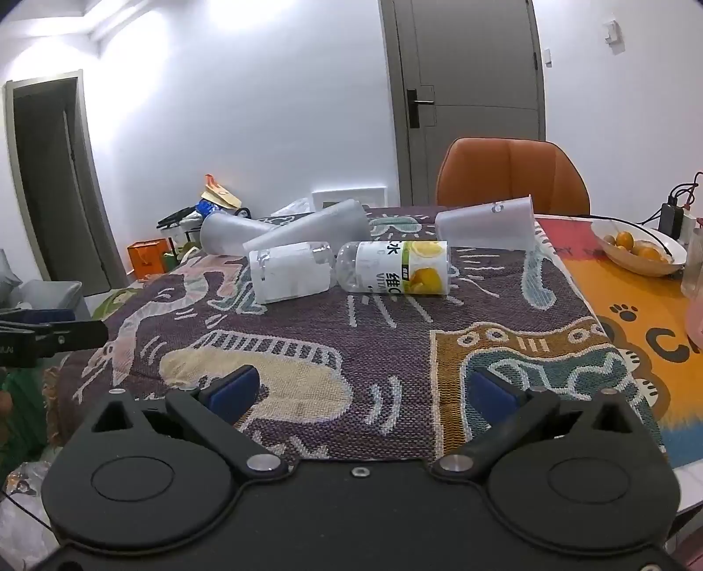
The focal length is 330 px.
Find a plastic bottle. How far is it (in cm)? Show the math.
Pixel: (396, 268)
Edge pixels: (335, 267), (448, 267)
Apparent size = 448 − 335 = 113 px
Physical size ≈ 13.1 cm
Distance = focal length × physical size / apparent size = 330 × 13.1 / 113 = 38.3 cm
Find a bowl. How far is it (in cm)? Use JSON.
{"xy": [638, 264], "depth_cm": 36.8}
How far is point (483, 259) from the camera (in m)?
0.447
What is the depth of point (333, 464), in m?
0.057
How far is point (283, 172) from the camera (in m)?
1.935
